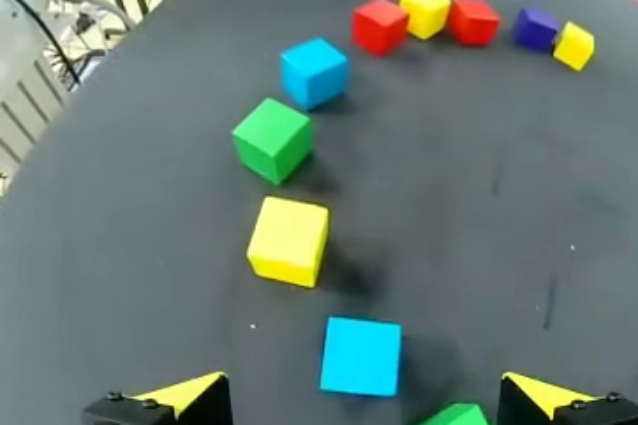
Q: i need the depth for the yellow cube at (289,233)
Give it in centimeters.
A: From the viewpoint of this photo, the yellow cube at (289,233) is 16.0 cm away.
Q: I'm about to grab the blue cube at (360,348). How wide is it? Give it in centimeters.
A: The physical width of the blue cube at (360,348) comes out to 3.0 cm.
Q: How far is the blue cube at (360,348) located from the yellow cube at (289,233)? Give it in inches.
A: The distance from the blue cube at (360,348) to the yellow cube at (289,233) is 2.3 in.
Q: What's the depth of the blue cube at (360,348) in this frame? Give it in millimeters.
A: The distance from the camera to the blue cube at (360,348) is 146 mm.
